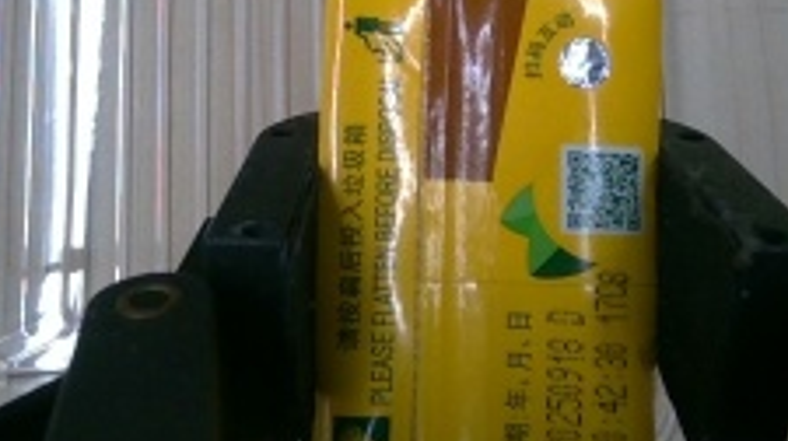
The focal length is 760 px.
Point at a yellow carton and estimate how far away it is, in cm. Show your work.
Pixel: (492, 68)
Opposite edges: (319, 246), (651, 249)
Apparent size = √((651 − 319)² + (249 − 246)²) = 332 px
Actual size ≈ 3.2 cm
Depth = focal length × actual size ÷ apparent size = 760 × 3.2 ÷ 332 = 7.3 cm
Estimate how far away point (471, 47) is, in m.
0.072
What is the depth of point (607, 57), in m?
0.073
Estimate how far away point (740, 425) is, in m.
0.068
